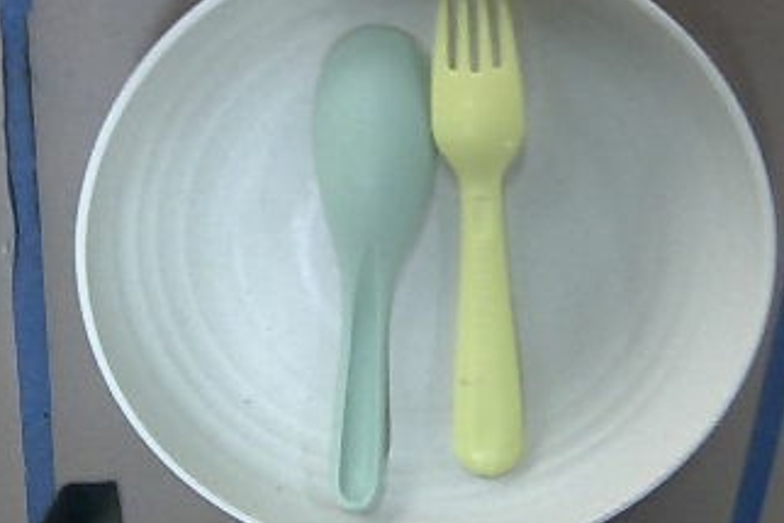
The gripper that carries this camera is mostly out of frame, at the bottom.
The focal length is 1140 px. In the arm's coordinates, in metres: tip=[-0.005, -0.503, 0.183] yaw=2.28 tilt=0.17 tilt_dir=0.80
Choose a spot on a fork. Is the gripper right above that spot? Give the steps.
Fork: pixel (478, 81)
Going straight down, the gripper lands at: (418, 138)
Gap right in the image ~ 0.016 m
Gap up in the image ~ 0.016 m
Image right, in the arm's axes = (cos(yaw), sin(yaw)) = (cos(2.28), sin(2.28)) = (-0.651, 0.759)
Image up, in the arm's axes = (-sin(yaw), cos(yaw)) = (-0.759, -0.651)
Move = gap right * image right + gap up * image up = 0.016 * (-0.651, 0.759) + 0.016 * (-0.759, -0.651) = (-0.023, 0.002) m
New position = tip + move = (-0.005, -0.503) + (-0.023, 0.002) = (-0.028, -0.501) m
Length of the move = sqrt((-0.023)**2 + 0.002**2) = 0.023 m
Lined up (within 0.02 m)? 0.023 >= 0.02, so no
